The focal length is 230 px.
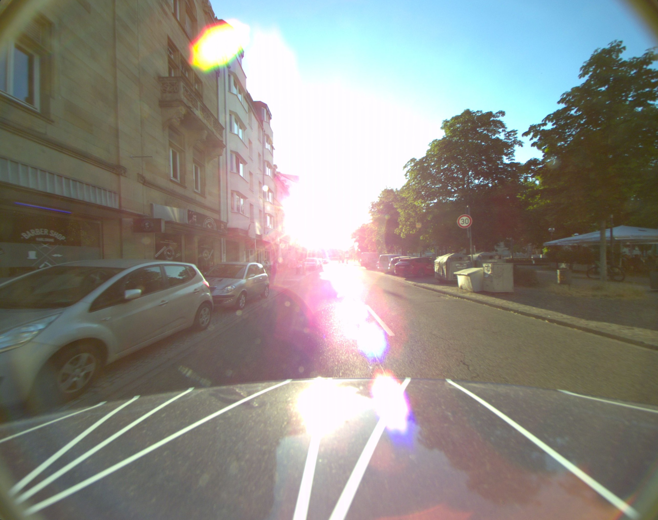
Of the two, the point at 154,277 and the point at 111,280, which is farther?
the point at 154,277

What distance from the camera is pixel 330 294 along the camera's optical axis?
10905mm

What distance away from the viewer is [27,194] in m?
5.41

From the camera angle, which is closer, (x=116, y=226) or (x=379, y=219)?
(x=116, y=226)

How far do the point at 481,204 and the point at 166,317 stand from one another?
48.3ft

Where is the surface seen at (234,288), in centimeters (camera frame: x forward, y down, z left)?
(707, 78, 294)

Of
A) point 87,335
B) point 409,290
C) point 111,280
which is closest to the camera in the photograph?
point 87,335

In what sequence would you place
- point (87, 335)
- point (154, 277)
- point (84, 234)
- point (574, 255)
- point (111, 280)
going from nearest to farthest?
point (87, 335) < point (111, 280) < point (154, 277) < point (84, 234) < point (574, 255)

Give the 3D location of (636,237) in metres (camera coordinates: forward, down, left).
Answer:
(12.76, -1.39, -16.91)

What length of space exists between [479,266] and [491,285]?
410 cm

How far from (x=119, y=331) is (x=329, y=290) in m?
9.38

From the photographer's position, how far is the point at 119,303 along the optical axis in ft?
10.7

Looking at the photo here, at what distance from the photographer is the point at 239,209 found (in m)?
17.0

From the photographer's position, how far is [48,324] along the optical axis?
262cm

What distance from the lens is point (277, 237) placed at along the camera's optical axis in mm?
24736

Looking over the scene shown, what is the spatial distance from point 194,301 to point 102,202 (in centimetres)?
544

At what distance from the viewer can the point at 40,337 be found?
8.15ft

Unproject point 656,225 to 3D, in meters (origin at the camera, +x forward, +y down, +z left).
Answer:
(21.57, -3.43, -30.41)

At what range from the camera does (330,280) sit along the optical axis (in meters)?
18.3

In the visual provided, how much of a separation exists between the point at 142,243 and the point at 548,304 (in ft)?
45.6

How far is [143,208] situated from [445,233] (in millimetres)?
19202

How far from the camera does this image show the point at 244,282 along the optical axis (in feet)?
25.3

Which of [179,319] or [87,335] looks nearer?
[87,335]
